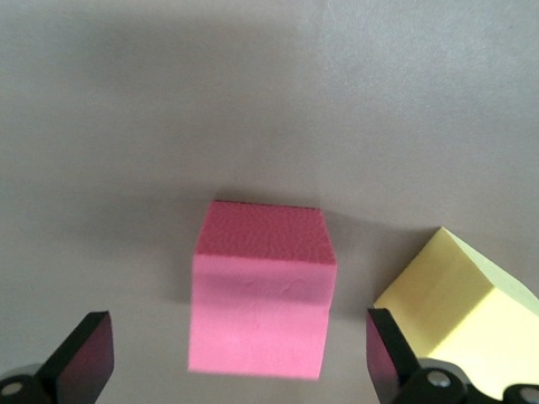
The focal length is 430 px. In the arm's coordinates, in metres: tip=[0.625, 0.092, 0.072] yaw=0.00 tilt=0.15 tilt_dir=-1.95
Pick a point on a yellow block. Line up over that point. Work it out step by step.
Yellow block: at (462, 314)
Going straight down, the gripper lands at: (244, 289)
Gap right in the picture ≈ 0.094 m
Gap up in the picture ≈ -0.014 m
Picture right, in the arm's axes = (cos(yaw), sin(yaw)) = (cos(0.00), sin(0.00)) = (1.000, 0.000)
Picture up, in the arm's axes = (-sin(yaw), cos(yaw)) = (0.000, 1.000)
Move = gap right × picture right + gap up × picture up = 0.094 × (1.000, 0.000) + (-0.014) × (0.000, 1.000) = (0.094, -0.014) m
Goal = tip + move = (0.625, 0.092) + (0.094, -0.014) = (0.719, 0.078) m
Length of the move = √(0.094² + (-0.014)²) = 0.095 m
Lined up already (within 0.02 m)? 0.095 ≥ 0.02, so no
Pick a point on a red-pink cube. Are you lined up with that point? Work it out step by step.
Red-pink cube: at (263, 270)
Going straight down, the gripper lands at: (244, 289)
Gap right in the picture ≈ 0.008 m
Gap up in the picture ≈ 0.009 m
Picture right, in the arm's axes = (cos(yaw), sin(yaw)) = (cos(0.00), sin(0.00)) = (1.000, 0.000)
Picture up, in the arm's axes = (-sin(yaw), cos(yaw)) = (0.000, 1.000)
Move = gap right × picture right + gap up × picture up = 0.008 × (1.000, 0.000) + 0.009 × (0.000, 1.000) = (0.008, 0.009) m
Goal = tip + move = (0.625, 0.092) + (0.008, 0.009) = (0.633, 0.101) m
Length of the move = √(0.008² + 0.009²) = 0.012 m
Lined up (within 0.02 m)? 0.012 < 0.02, so yes
